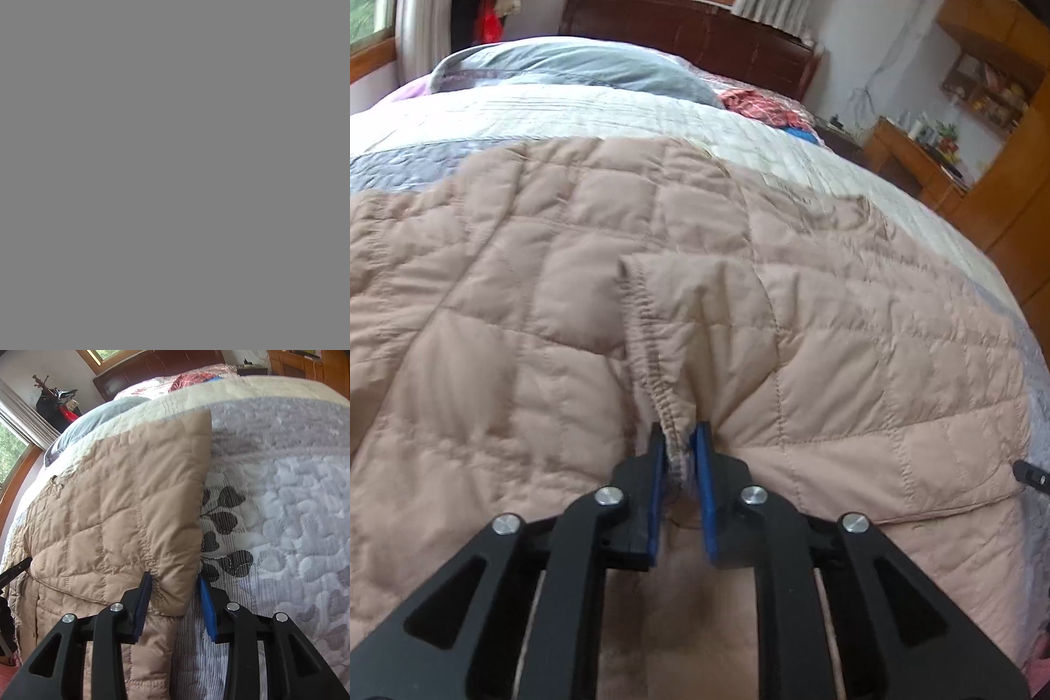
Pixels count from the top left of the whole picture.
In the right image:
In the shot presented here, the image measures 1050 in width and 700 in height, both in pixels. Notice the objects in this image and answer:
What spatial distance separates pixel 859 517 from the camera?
2.63 inches

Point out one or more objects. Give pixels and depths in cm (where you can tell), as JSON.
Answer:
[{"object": "sleeve cuff", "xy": [648, 334], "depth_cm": 12.0}, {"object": "tan quilted jacket", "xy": [547, 302], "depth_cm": 11.8}, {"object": "pillow", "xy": [578, 65]}]

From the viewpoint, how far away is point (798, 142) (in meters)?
0.381

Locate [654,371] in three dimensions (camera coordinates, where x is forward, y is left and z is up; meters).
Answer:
(0.115, 0.016, -0.007)

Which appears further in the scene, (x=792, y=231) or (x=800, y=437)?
(x=792, y=231)

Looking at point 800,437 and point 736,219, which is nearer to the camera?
point 800,437

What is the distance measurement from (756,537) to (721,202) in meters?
0.176

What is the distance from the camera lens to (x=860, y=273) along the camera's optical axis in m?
0.205

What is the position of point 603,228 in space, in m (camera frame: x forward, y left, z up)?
(0.146, 0.045, 0.059)

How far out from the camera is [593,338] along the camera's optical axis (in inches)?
4.64

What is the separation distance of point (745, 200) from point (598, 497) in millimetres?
188

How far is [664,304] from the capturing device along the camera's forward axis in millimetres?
128

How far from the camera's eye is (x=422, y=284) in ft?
0.328

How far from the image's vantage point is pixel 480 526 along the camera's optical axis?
73mm

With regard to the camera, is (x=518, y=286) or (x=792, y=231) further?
(x=792, y=231)

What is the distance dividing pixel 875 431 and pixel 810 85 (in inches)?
107.43

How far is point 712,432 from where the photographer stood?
0.118 m

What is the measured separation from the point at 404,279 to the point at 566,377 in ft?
0.296
